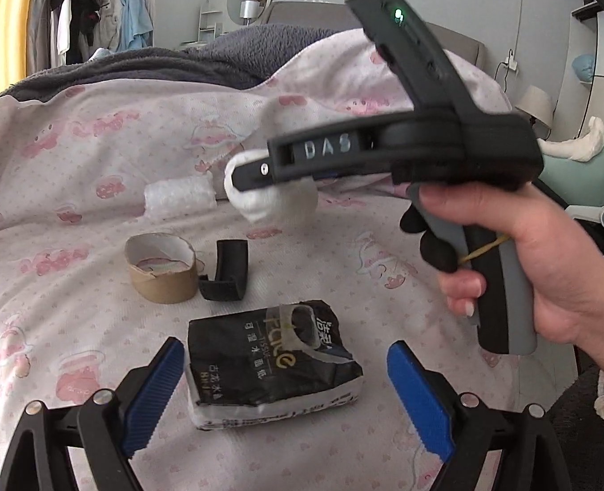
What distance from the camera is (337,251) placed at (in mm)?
206

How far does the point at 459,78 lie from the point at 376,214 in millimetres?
180

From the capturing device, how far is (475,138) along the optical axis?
8.7 cm

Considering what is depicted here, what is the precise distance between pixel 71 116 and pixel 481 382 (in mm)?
427

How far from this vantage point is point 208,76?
1.001ft

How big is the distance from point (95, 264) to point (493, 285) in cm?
25.2

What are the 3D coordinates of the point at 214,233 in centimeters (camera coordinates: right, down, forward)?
(-6.9, -1.0, 21.0)

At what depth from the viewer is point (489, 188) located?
10.0cm

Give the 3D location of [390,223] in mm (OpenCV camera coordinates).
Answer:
(86, -22, 254)

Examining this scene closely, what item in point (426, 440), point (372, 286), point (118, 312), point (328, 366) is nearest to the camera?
point (426, 440)

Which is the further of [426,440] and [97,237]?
[97,237]

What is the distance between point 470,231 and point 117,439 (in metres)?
0.17

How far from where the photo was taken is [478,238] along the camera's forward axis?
0.12 metres

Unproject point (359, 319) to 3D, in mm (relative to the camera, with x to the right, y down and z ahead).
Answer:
(34, 43, 154)

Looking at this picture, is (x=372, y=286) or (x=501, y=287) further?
(x=372, y=286)

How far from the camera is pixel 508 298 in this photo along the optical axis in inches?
4.56

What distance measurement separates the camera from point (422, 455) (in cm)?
8.9

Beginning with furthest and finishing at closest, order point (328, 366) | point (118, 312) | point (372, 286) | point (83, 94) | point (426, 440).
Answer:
point (83, 94)
point (372, 286)
point (118, 312)
point (328, 366)
point (426, 440)

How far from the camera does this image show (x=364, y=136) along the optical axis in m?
0.10

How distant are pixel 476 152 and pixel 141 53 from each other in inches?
17.33

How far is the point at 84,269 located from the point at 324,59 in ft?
1.00

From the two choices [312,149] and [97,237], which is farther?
[97,237]

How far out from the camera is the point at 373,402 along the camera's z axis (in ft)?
0.36
